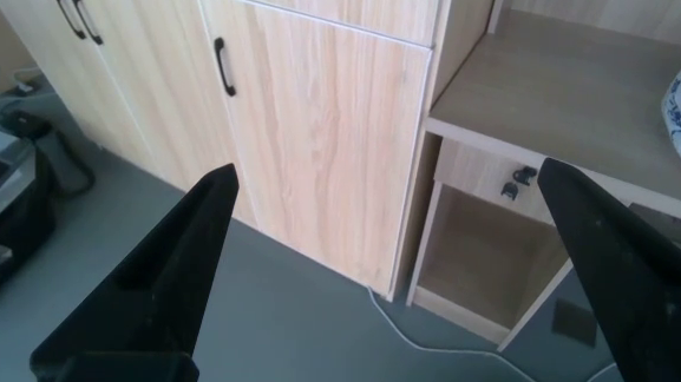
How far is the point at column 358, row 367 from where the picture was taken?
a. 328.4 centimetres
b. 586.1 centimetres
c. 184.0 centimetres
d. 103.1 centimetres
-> d.
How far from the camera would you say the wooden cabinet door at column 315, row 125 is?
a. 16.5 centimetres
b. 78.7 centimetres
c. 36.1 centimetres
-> b.
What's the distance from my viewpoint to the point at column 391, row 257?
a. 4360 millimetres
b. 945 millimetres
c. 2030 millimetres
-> b.
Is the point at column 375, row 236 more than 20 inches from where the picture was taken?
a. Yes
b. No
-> a.
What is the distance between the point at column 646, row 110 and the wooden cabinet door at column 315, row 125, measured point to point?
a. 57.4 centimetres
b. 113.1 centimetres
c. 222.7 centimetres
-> a.
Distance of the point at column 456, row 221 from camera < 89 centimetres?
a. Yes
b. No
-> b.
